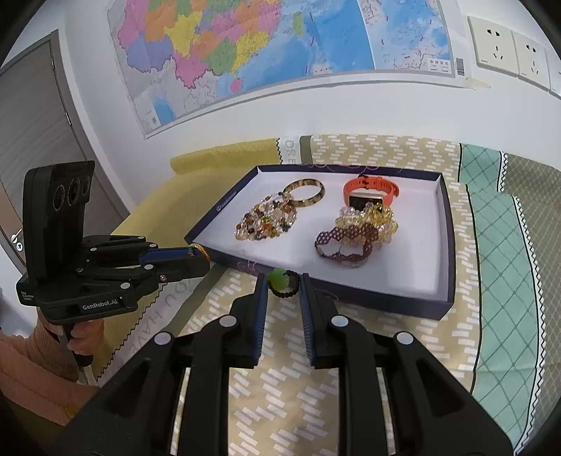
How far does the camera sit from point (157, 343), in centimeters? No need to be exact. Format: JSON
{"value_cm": 6}
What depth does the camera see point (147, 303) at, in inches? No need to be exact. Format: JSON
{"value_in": 9}
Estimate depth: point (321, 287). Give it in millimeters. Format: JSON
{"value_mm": 173}
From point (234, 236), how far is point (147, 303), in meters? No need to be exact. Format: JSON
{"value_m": 0.16}
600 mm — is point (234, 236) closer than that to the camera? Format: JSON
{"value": true}
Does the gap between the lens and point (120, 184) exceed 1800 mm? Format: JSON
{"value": false}
